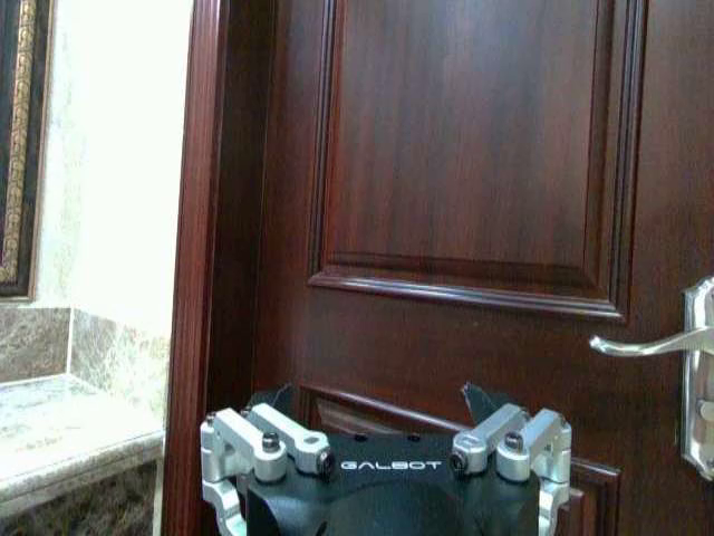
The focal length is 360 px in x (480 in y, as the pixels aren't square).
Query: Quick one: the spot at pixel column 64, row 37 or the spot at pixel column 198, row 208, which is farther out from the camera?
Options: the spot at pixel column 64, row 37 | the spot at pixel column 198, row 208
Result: the spot at pixel column 64, row 37
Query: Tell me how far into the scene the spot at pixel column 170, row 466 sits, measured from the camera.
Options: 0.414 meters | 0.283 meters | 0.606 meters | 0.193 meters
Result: 0.606 meters
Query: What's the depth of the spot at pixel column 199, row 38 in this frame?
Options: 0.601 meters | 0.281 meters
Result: 0.601 meters
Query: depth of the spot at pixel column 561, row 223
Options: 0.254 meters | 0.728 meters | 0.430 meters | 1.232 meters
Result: 0.430 meters
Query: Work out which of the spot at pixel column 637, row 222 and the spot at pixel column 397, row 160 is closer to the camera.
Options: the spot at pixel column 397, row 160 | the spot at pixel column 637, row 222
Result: the spot at pixel column 637, row 222
